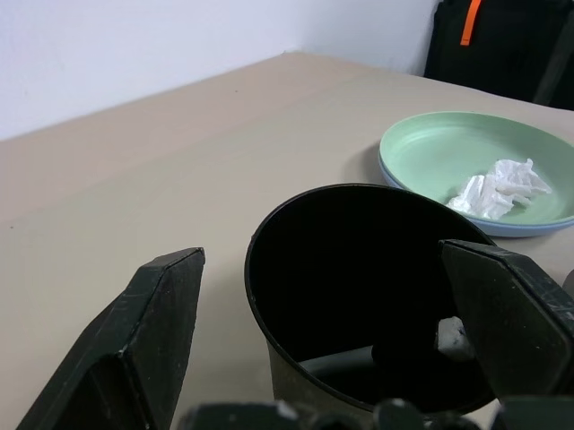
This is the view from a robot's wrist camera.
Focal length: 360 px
- Camera distance of pixel [484, 330] in inches? Answer in JSON.
- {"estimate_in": 3.2}
- Measured from the camera, is pixel [195, 101] farther than pixel [283, 133]? Answer in JSON.
- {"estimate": true}
- Farther one, pixel [230, 91] or pixel [491, 368]? Answer in JSON.
- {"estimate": "pixel [230, 91]"}
- Estimate the real-world distance between pixel [484, 330] and pixel [177, 81]. Answer in inches. Answer in JSON.
- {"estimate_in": 23.2}
- Would you say pixel [491, 131] sits under 8 inches away from the camera? Answer in JSON.
- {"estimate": false}
- What is the distance between the camera and pixel [177, 81] in inches? Answer in JSON.
- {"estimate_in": 22.4}
